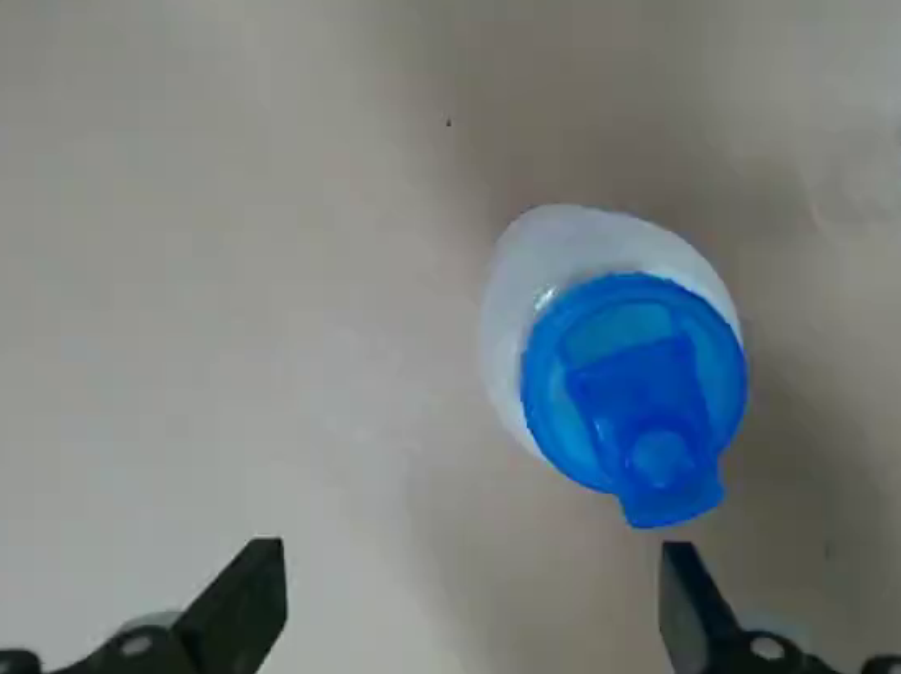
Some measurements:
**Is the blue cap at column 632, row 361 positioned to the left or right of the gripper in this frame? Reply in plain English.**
To bring the tool in line with the blue cap at column 632, row 361, nudge it right.

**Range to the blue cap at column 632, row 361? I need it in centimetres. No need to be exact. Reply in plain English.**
The picture puts the blue cap at column 632, row 361 at a depth of 16 cm.

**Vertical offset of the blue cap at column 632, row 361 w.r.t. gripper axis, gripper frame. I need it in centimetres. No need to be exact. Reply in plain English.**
To line the gripper up with the blue cap at column 632, row 361 in its own frame, it must move 4 cm up.

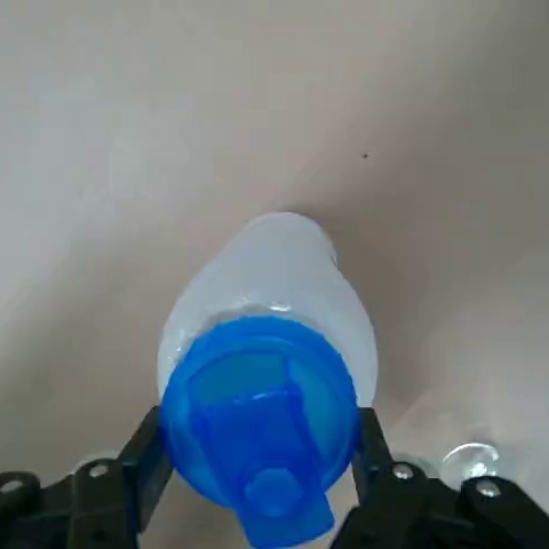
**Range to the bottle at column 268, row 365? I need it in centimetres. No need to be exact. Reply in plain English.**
The picture puts the bottle at column 268, row 365 at a depth of 13 cm.

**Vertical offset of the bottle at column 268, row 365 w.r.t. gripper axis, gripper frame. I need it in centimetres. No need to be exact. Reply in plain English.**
To line the gripper up with the bottle at column 268, row 365 in its own frame, it must move 3 cm up.

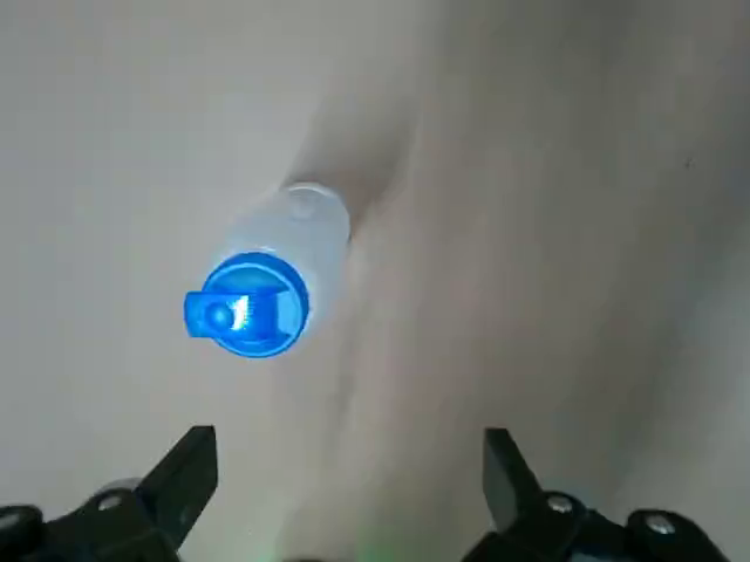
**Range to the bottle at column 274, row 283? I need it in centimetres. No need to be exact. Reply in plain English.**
The picture puts the bottle at column 274, row 283 at a depth of 26 cm.

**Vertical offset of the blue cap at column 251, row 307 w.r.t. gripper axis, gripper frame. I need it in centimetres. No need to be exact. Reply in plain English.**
To line the gripper up with the blue cap at column 251, row 307 in its own frame, it must move 3 cm up.

